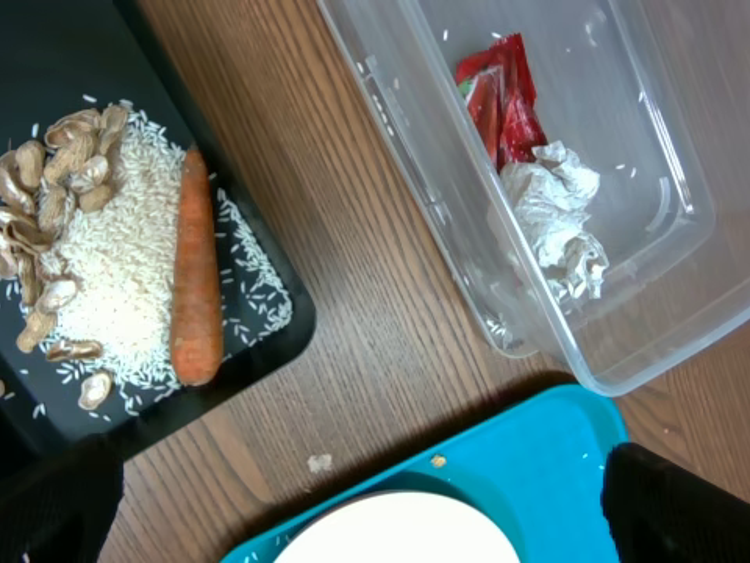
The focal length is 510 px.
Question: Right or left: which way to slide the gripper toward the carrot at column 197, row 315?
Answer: Left

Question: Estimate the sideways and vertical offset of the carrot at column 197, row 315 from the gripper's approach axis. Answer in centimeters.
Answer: 8.8 cm left; 6.1 cm down

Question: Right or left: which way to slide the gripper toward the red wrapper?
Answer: Right

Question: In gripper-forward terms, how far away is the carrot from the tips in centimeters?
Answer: 16.2 cm

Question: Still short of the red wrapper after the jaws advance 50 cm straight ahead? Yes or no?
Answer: No

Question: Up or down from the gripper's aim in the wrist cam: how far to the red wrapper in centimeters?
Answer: 5.4 cm up

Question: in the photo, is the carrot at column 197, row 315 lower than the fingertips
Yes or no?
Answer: No

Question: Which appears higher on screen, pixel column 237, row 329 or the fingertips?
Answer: Pixel column 237, row 329

